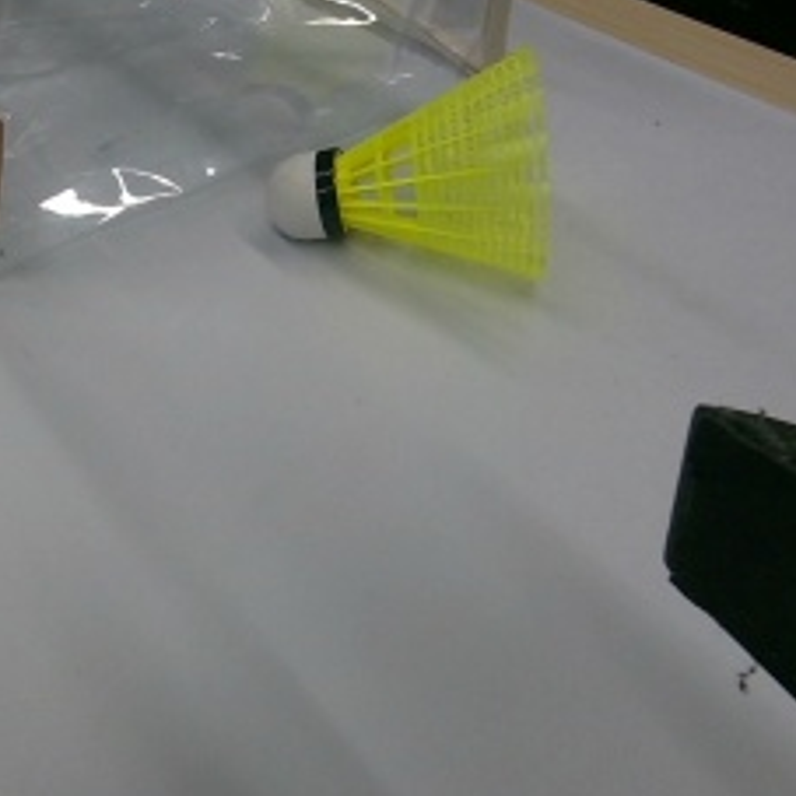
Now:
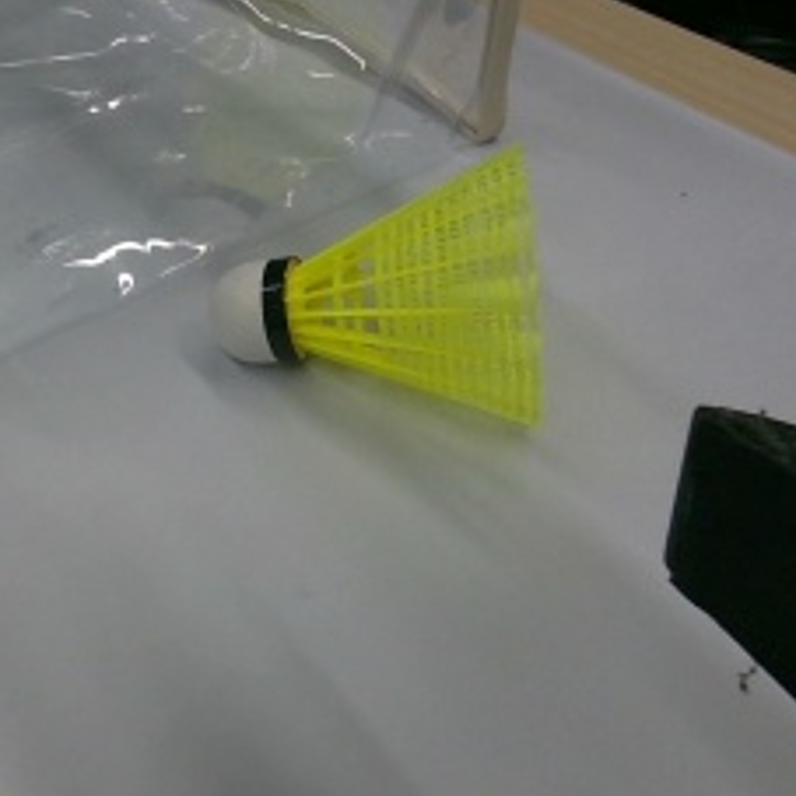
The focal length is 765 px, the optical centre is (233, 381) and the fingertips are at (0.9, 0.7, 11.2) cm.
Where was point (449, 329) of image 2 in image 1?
[473, 189]
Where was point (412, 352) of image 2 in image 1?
[440, 213]
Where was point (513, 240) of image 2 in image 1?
[527, 109]
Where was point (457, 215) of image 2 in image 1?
[480, 96]
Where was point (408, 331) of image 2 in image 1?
[438, 195]
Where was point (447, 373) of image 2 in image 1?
[469, 229]
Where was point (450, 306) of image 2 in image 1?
[475, 166]
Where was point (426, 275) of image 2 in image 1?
[455, 144]
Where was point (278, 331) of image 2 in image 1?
[328, 205]
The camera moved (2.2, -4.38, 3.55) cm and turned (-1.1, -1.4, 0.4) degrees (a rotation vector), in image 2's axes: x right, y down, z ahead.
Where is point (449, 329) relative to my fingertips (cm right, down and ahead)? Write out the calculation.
In image 1: (473, 189)
Lens distortion: small
With the camera's turn undone = (473, 189) rotated by (1.1, 1.4, -0.4) degrees = (494, 170)
Shift in y = 170 - 329 = -159 px
Pixels from centre = 170 - 381 = -211 px
Depth = (focal length * move down - pixels from centre * move ahead) / shift = (765 * (-4.38) - (-211) * 3.55) / (-159) = (-3350.7 - (-749.05)) / (-159) = -2601.65 / (-159) = 16.4 cm
Right of the camera = (x - centre x) * depth / focal length = (449 - 233) * 16.4 / 765 = 4.6 cm
Down from the camera = (y - centre y) * depth / focal length = (329 - 381) * 16.4 / 765 = -1.1 cm
Offset = (right, down, depth) - fingertips = (4.6, -1.1, 16.4) - (0.9, 0.7, 11.2) = (3.7, -1.8, 5.2) cm
Would closing now pinch that exact spot? no
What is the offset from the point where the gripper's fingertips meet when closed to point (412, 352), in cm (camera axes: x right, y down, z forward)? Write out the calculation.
In image 1: (440, 213)
Lens distortion: small
With the camera's turn undone = (440, 213) rotated by (1.1, 1.4, -0.4) degrees = (460, 195)
Shift in y = 195 - 352 = -157 px
Pixels from centre = 195 - 381 = -186 px
Depth = (focal length * move down - pixels from centre * move ahead) / shift = (765 * (-4.38) - (-186) * 3.55) / (-157) = (-3350.7 - (-660.3)) / (-157) = -2690.4 / (-157) = 17.1 cm
Right of the camera = (x - centre x) * depth / focal length = (412 - 233) * 17.1 / 765 = 4.0 cm
Down from the camera = (y - centre y) * depth / focal length = (352 - 381) * 17.1 / 765 = -0.6 cm
Offset = (right, down, depth) - fingertips = (4.0, -0.6, 17.1) - (0.9, 0.7, 11.2) = (3.1, -1.3, 5.9) cm
Would closing now pinch that exact spot? no
